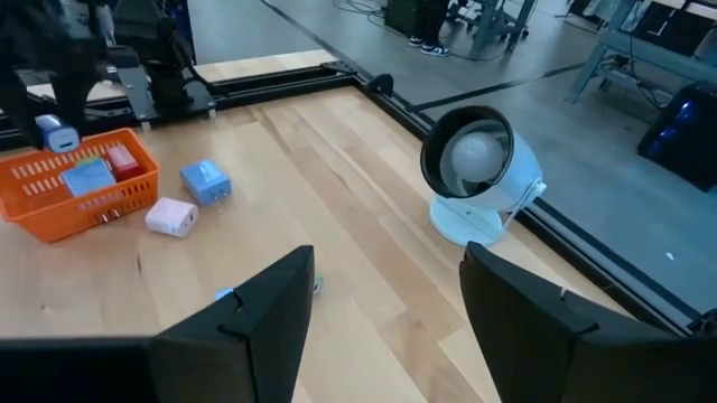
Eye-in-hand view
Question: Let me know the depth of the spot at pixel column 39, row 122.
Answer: The camera is 36.7 centimetres from the spot at pixel column 39, row 122.

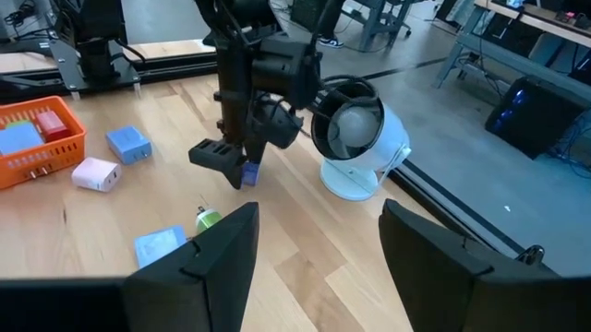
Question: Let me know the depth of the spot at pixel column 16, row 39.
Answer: The camera is 197.8 centimetres from the spot at pixel column 16, row 39.

